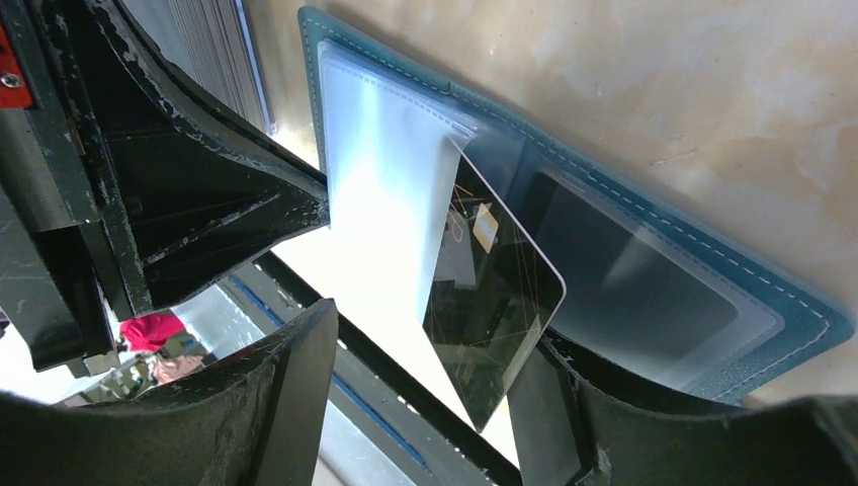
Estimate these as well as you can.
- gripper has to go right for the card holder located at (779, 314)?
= Yes.
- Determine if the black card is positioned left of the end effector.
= No.
